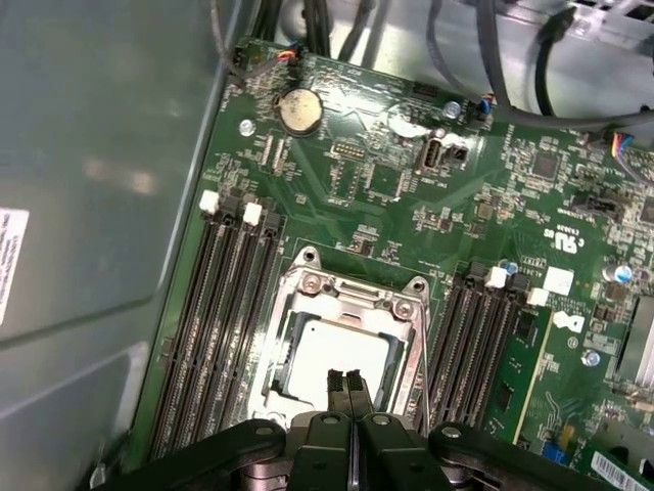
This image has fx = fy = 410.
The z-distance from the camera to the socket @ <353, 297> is 7.7 inches.
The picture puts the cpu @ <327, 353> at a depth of 7.7 inches.
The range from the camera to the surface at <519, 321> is 7.6 inches.
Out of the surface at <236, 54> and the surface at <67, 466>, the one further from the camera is the surface at <236, 54>.
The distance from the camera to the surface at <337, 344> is 7.7 inches.
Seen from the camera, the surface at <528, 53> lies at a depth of 8.3 inches.
